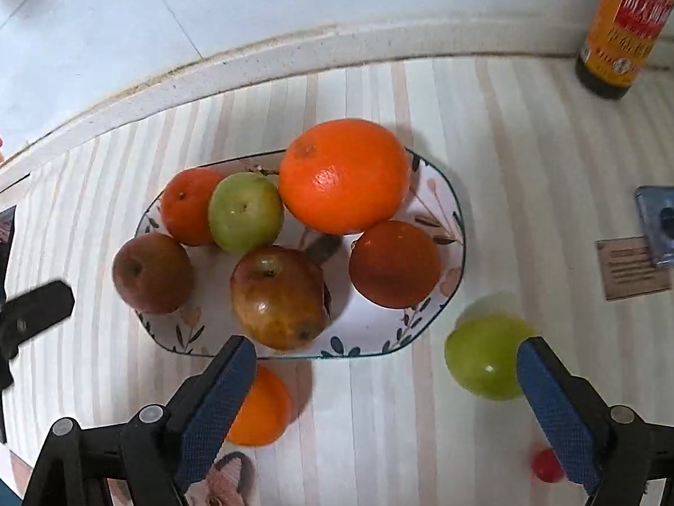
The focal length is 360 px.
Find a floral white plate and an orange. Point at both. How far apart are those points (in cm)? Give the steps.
Floral white plate: pixel (363, 328), depth ≈ 23.6 cm
Orange: pixel (344, 172), depth ≈ 20.1 cm
Offset across the image ≈ 9.8 cm
Depth offset = 23.6 − 20.1 = 3.5 cm
Distance = √(offset across the image² + depth offset²) = √(9.8² + 3.5²) = 10.4 cm
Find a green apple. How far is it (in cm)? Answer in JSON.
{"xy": [245, 206], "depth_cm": 20.8}
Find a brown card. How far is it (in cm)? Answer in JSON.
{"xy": [627, 271], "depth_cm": 23.9}
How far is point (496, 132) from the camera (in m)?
0.288
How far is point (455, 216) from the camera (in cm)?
23.7
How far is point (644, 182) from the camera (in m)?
0.260
